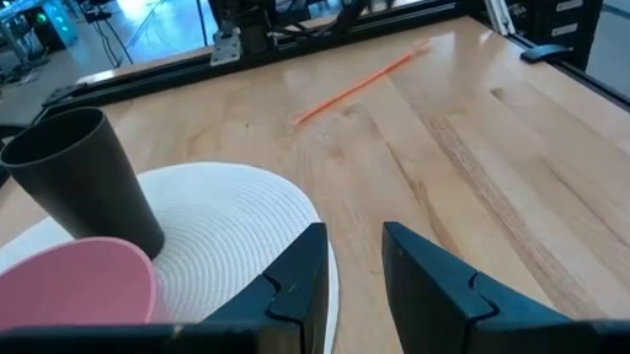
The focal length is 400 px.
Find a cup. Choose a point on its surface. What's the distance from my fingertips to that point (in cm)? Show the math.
Where the fingertips would meet: at (351, 237), depth ≈ 11.0 cm
Cup: at (63, 157), depth ≈ 27.7 cm
Forward = object depth − fingertip depth = 27.7 − 11.0 = 16.7 cm
Right of the fingertips ≈ -18.5 cm
Down from the fingertips ≈ -2.6 cm
Distance = √(forward² + right² + down²) = √(16.7² + (-18.5)² + (-2.6)²) = 25.1 cm
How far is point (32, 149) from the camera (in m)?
0.315
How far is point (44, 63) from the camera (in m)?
4.456
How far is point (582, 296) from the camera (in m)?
0.271
